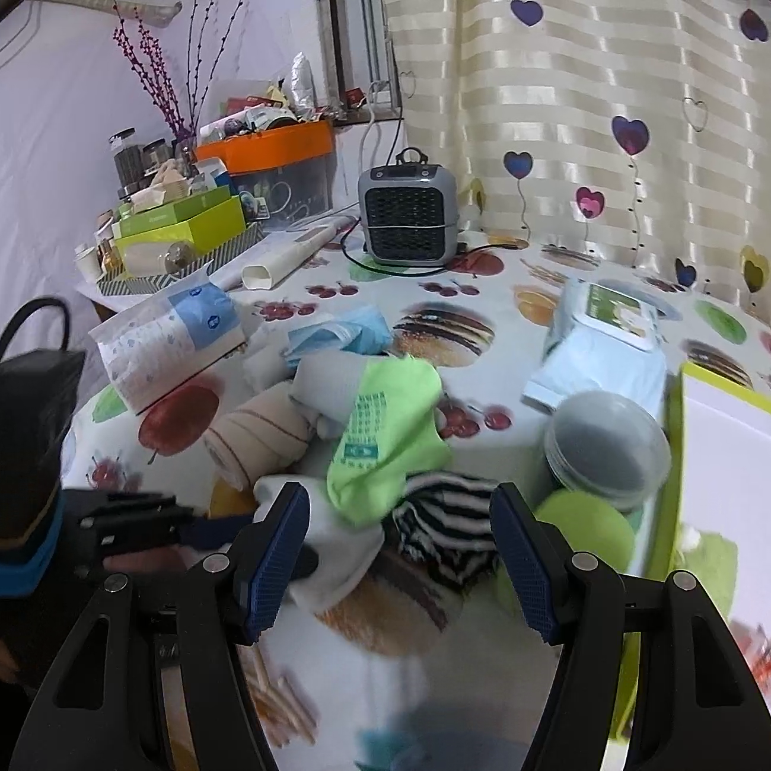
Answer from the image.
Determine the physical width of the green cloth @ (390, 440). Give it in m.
0.060 metres
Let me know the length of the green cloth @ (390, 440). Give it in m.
0.090 metres
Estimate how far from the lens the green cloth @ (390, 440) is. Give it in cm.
19.1 centimetres
